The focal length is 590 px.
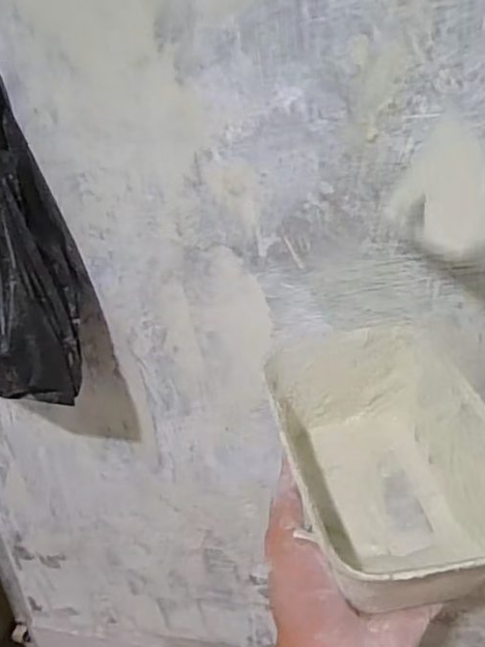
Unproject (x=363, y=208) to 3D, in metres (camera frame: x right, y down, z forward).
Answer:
(0.079, -0.075, 0.401)

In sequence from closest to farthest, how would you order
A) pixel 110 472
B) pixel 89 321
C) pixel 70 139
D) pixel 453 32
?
1. pixel 453 32
2. pixel 70 139
3. pixel 89 321
4. pixel 110 472

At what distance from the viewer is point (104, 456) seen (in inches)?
21.59

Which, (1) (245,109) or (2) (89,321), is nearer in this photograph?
(1) (245,109)

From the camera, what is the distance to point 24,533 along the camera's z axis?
0.625m

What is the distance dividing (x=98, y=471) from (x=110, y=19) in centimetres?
37.7

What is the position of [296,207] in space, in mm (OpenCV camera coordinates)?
(36, -78, 413)

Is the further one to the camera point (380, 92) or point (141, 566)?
point (141, 566)

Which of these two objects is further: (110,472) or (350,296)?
(110,472)

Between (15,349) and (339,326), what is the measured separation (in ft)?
0.753

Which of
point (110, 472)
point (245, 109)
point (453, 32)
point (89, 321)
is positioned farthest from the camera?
point (110, 472)

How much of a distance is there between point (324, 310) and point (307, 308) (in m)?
0.012

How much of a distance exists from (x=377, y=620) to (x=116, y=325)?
292 mm

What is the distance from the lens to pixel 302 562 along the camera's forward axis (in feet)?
1.045

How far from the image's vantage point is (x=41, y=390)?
1.351 ft

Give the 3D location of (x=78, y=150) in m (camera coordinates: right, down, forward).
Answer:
(-0.120, -0.125, 0.441)

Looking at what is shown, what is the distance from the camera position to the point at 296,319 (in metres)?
0.442

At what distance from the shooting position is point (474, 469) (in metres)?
0.343

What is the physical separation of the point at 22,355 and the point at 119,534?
25.8cm

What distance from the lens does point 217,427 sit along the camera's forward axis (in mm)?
497

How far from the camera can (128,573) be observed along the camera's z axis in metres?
0.602

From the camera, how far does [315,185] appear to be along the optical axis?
404 mm

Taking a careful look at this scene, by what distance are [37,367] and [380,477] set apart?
0.247 m
